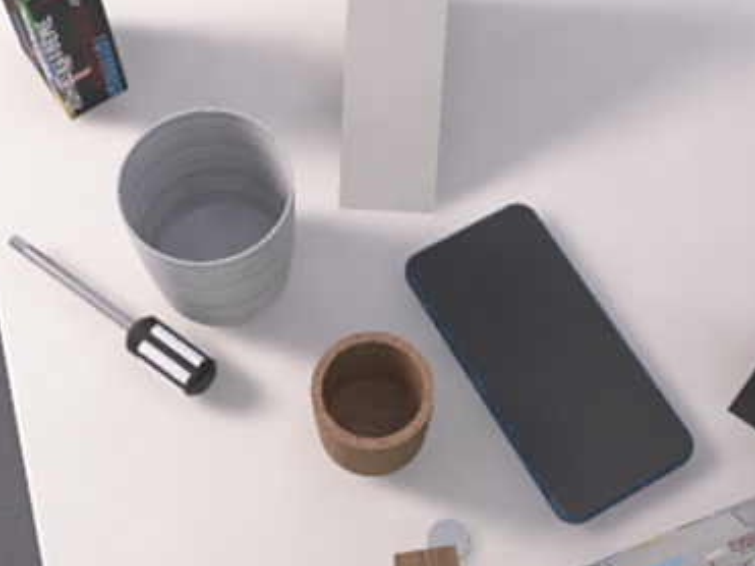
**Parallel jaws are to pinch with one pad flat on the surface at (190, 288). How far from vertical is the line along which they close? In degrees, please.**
87°

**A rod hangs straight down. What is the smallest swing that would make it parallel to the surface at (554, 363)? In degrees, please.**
90°

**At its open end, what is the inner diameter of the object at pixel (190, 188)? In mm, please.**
72 millimeters

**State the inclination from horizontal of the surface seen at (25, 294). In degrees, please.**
0°

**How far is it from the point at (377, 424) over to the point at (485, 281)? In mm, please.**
84 millimeters

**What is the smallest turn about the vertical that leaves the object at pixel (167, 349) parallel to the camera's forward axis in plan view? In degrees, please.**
54°

